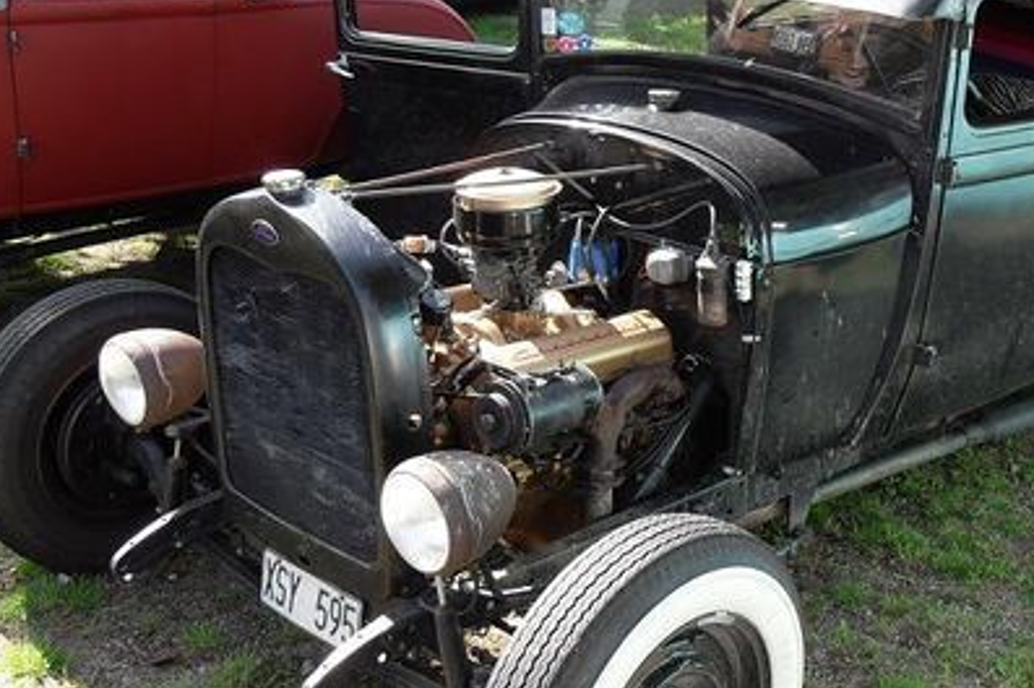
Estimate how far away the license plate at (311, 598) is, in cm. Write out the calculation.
Edges: (260, 570), (361, 626)
True size ≈ 19.7 cm
Size in the image = √((361 - 260)² + (626 - 570)²) = 115 px
Focal length ≈ 1350 px
Depth = focal length · true size / size in the image = 1350 · 19.7 / 115 = 231.3 cm
